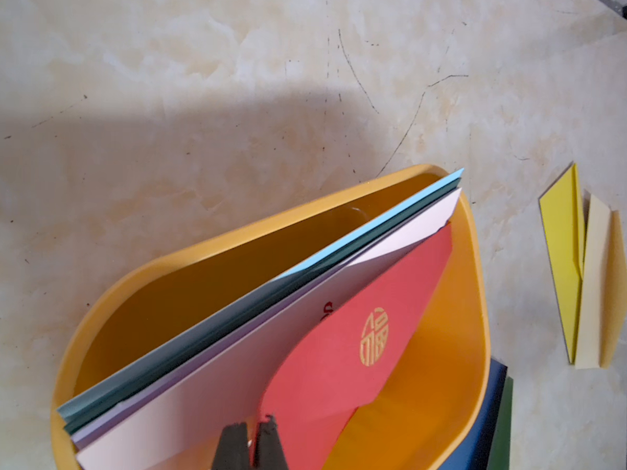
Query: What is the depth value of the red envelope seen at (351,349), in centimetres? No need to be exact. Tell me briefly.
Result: I'd say 15 centimetres.
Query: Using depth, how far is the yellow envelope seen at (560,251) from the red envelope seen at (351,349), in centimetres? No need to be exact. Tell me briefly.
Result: Estimated: 47 centimetres.
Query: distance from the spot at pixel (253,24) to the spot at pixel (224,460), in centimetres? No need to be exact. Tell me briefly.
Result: My estimate is 22 centimetres.
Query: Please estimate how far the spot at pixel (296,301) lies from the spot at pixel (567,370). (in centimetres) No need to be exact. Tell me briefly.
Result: Best guess: 54 centimetres.
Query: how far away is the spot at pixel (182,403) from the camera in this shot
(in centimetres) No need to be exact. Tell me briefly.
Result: Close to 11 centimetres.
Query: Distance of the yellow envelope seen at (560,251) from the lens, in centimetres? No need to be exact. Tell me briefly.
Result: Around 52 centimetres.
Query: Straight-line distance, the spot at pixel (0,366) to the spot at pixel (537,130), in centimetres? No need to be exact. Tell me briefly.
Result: Around 55 centimetres.
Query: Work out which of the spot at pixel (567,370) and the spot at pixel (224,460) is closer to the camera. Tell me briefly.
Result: I'd say the spot at pixel (224,460).
